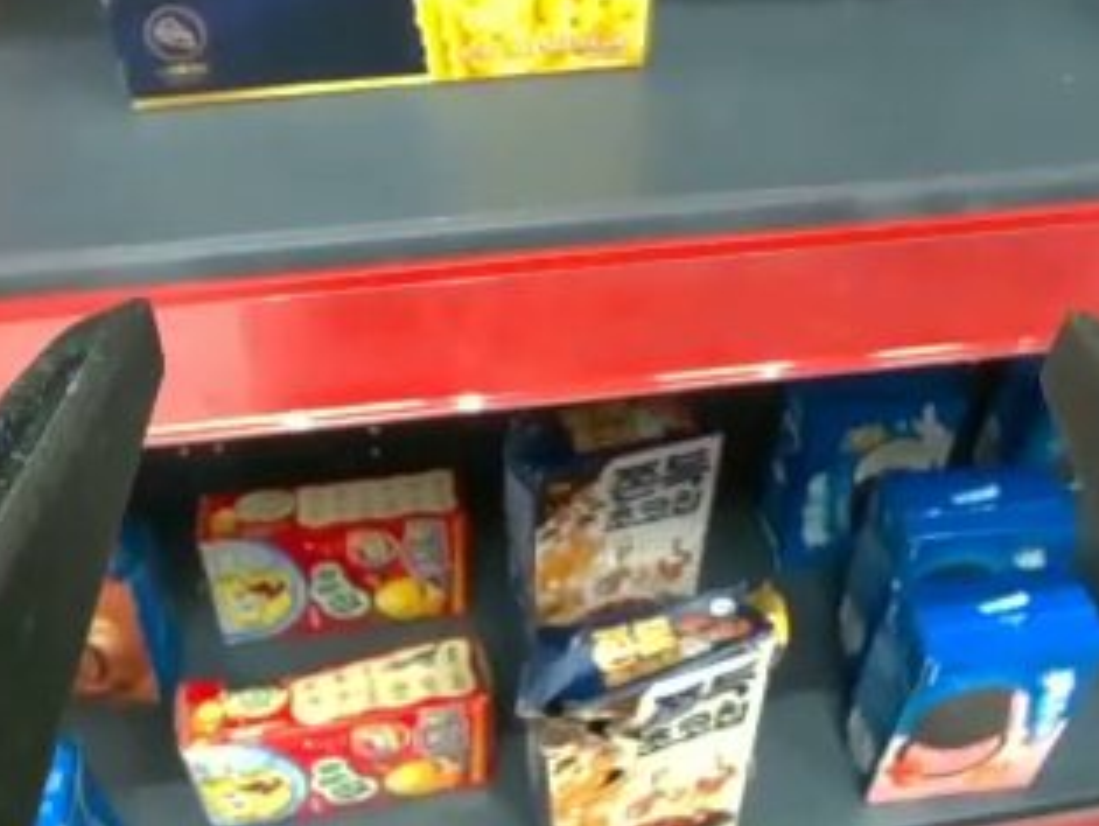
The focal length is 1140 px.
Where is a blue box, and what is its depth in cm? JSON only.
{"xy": [985, 659], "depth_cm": 53.0}
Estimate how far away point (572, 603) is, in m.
0.652
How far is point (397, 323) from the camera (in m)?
0.281
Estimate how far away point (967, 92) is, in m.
0.349
